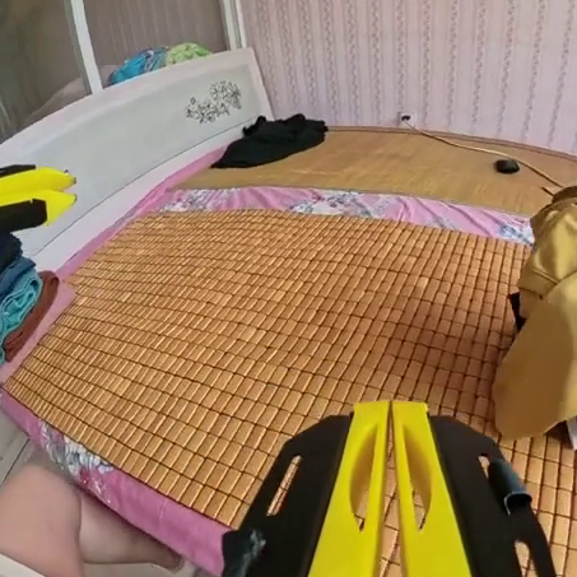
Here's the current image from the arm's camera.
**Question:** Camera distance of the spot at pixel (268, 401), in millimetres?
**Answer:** The depth is 569 millimetres.

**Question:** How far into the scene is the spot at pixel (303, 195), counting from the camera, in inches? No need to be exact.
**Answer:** It's about 48 inches away.

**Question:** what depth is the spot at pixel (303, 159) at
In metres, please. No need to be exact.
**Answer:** I'd say 1.56 metres.

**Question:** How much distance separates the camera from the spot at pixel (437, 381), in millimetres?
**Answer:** Close to 516 millimetres.

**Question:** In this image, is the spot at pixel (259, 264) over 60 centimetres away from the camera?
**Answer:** yep

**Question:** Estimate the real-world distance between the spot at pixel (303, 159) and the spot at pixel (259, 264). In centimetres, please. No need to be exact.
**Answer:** It comes to 82 centimetres.

